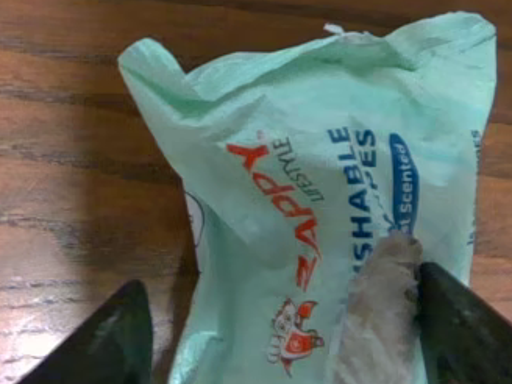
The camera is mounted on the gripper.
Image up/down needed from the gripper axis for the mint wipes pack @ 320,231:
up
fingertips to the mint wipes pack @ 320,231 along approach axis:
0.7 centimeters
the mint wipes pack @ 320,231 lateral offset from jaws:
right by 1.0 centimeters
